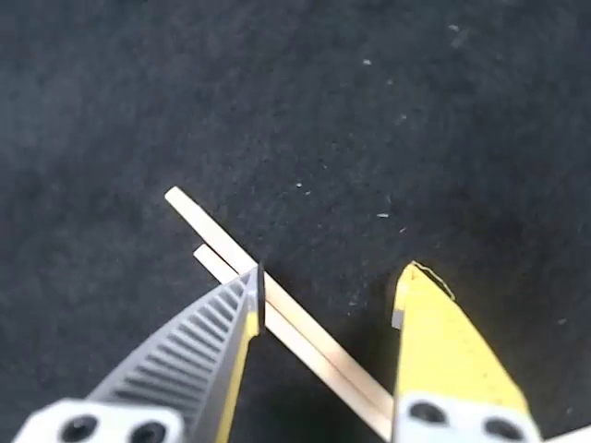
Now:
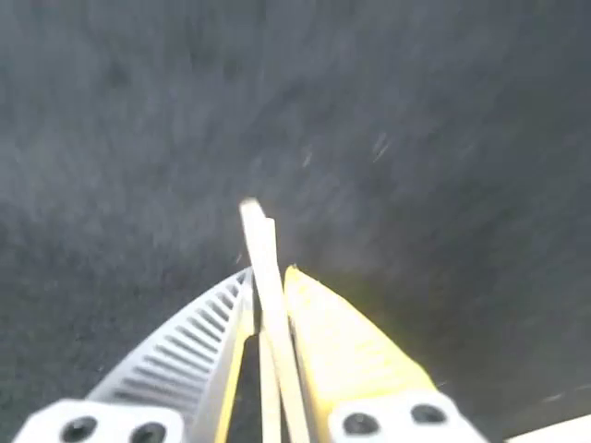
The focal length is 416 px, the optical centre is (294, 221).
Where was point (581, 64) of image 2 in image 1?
out of view
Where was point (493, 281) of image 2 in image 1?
out of view
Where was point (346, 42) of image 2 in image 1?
out of view
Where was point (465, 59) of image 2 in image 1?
out of view
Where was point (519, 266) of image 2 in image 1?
out of view
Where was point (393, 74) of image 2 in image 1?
out of view
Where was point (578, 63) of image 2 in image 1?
out of view
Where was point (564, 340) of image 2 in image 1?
out of view
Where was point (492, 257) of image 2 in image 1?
out of view
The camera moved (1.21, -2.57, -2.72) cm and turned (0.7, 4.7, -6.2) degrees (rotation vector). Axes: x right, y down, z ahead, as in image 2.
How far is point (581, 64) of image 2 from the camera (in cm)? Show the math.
Same point in image 1: out of view, so can't triangulate
Depth ≈ 16.7 cm
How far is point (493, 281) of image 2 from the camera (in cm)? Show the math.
Same point in image 1: out of view, so can't triangulate
Depth ≈ 17.4 cm
